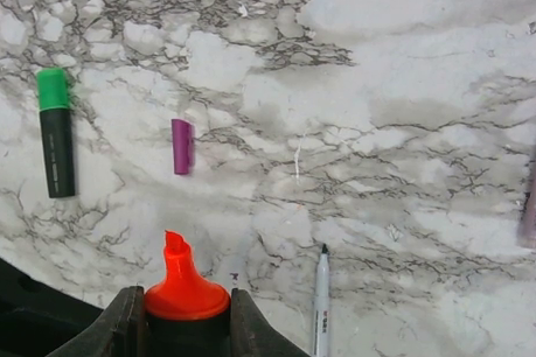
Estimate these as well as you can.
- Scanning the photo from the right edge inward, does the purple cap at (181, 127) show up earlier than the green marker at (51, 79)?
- Yes
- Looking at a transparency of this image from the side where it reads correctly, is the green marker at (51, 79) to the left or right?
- Left
